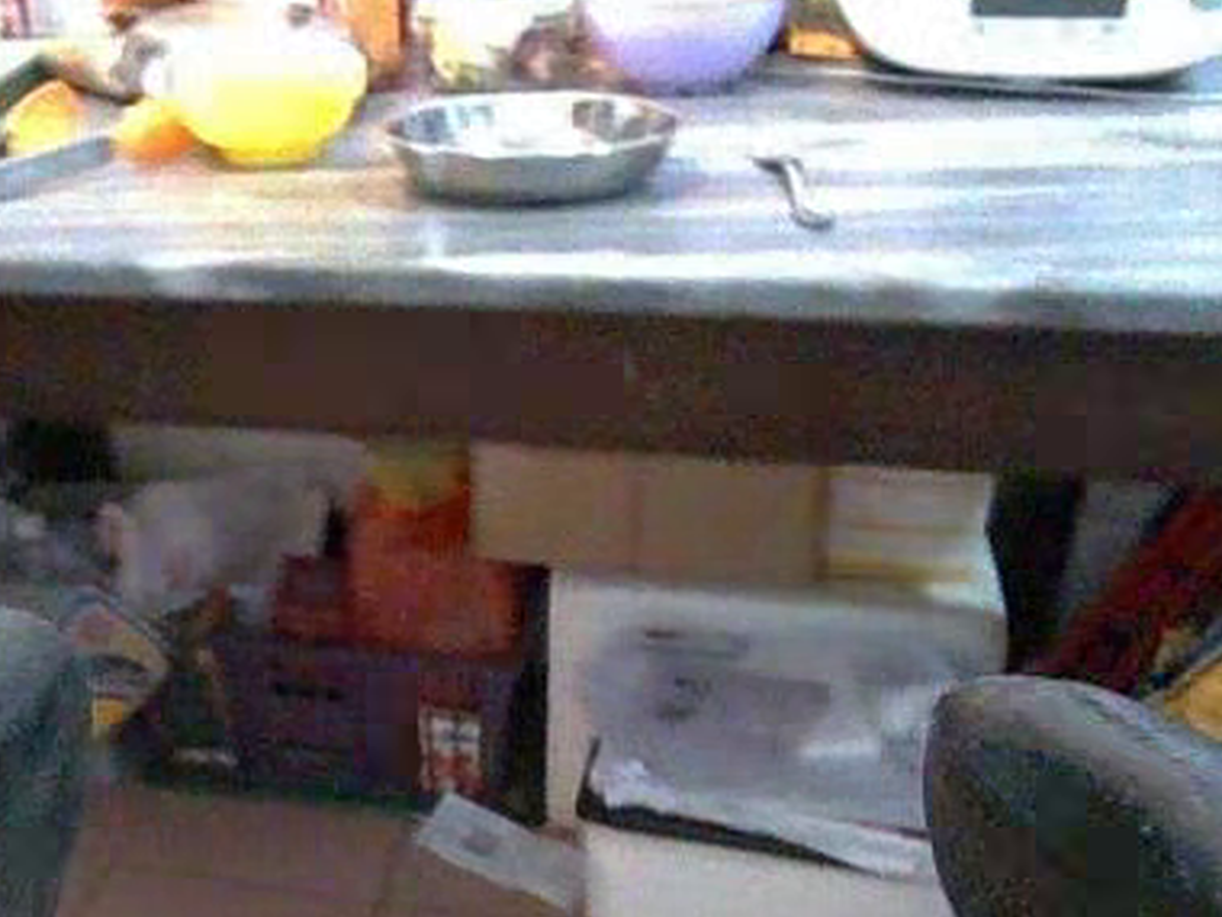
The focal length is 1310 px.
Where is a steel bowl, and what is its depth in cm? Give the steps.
Position in the image: (586, 162)
Opposite edges: (397, 149), (667, 149)
Span in pixels = 667 - 397 = 270 px
Actual span ≈ 13.2 cm
Distance = focal length * actual span / span in pixels = 1310 * 13.2 / 270 = 64.0 cm
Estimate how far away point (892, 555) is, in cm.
110.8
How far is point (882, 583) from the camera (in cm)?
110.7
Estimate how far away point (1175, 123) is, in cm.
74.8
